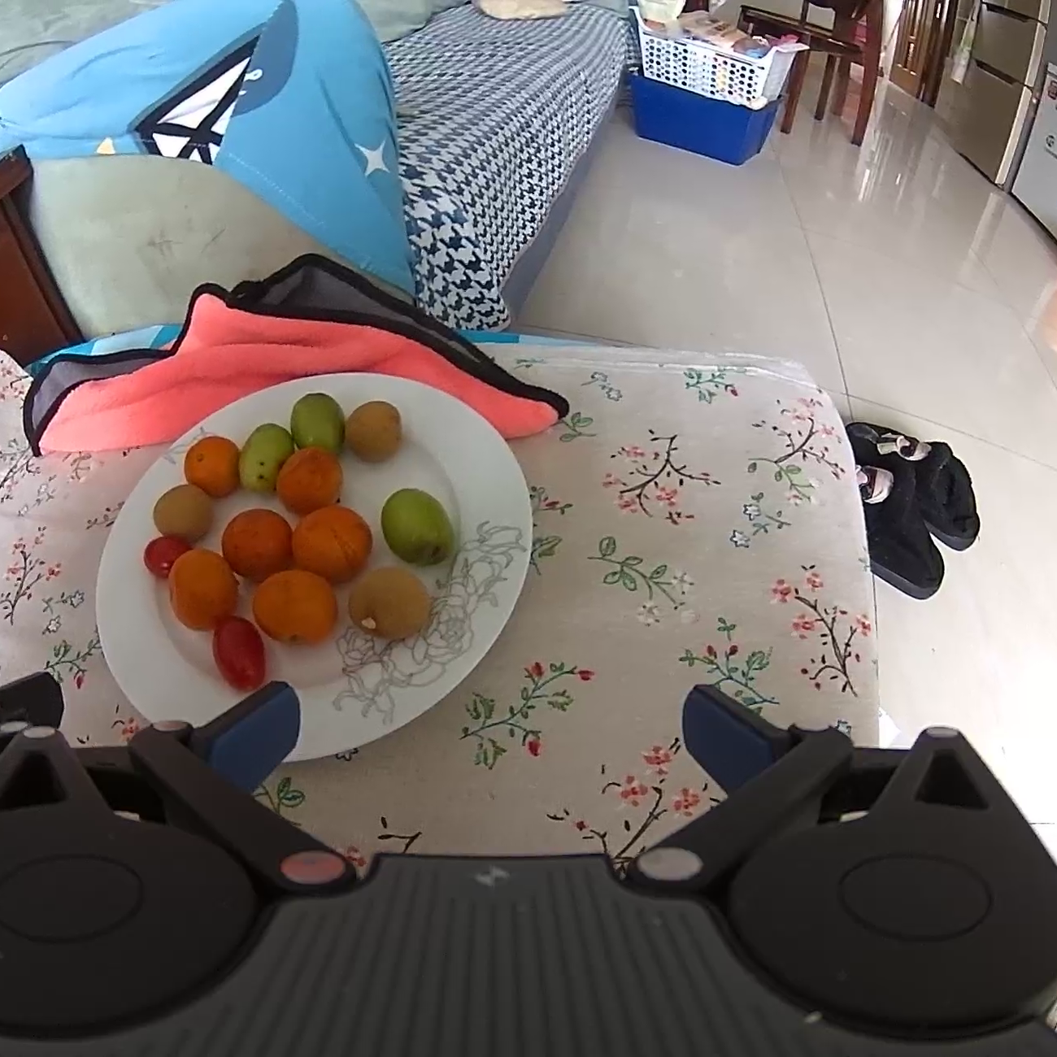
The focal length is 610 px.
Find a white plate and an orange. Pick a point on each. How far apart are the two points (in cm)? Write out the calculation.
White plate: pixel (360, 688), depth: about 21.6 cm
Orange: pixel (293, 603), depth: about 21.7 cm
Gap in the image plane: about 4.0 cm
Depth gap = 21.7 - 21.6 = 0.1 cm
Distance = sqrt(gap in the image plane^2 + depth gap^2) = sqrt(4.0^2 + 0.1^2) = 4.0 cm
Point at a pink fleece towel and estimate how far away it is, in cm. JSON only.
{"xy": [234, 354], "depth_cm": 30.7}
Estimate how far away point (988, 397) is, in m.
0.802
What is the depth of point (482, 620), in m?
0.226
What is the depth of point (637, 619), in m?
0.242
